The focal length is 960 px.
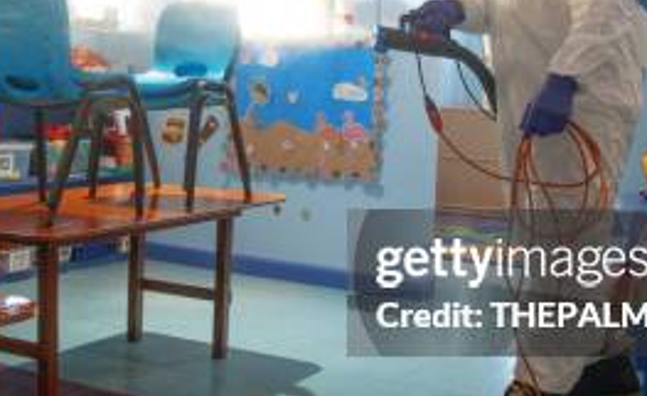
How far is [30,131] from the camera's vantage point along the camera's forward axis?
14.6 feet

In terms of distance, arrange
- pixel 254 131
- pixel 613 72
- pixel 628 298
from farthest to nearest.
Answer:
pixel 254 131, pixel 628 298, pixel 613 72

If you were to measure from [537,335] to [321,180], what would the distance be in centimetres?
188

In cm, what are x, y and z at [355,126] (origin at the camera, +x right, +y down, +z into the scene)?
(13, -31, 424)

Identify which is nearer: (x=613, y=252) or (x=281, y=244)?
(x=613, y=252)

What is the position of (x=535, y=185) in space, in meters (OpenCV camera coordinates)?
(0.54, -0.04, 2.57)

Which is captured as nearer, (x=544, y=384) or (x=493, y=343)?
(x=544, y=384)

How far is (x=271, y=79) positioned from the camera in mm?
4408

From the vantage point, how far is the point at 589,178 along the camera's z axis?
251 centimetres

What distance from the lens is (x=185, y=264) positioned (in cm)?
474

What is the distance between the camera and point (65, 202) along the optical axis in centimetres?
287

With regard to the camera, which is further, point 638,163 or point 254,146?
point 254,146

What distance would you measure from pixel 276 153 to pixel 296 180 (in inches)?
6.2

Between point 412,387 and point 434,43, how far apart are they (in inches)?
41.5

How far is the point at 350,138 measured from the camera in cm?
425

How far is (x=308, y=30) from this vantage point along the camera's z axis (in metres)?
7.02

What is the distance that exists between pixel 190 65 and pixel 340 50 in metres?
1.36

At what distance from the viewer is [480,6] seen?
2736mm

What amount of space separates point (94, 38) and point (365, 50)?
1.69 metres

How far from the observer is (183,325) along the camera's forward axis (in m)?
3.52

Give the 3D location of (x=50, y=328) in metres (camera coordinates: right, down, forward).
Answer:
(-0.66, 0.32, 2.30)

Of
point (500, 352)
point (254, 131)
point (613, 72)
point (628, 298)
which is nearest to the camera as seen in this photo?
point (613, 72)

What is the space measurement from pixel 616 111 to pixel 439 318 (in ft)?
4.99
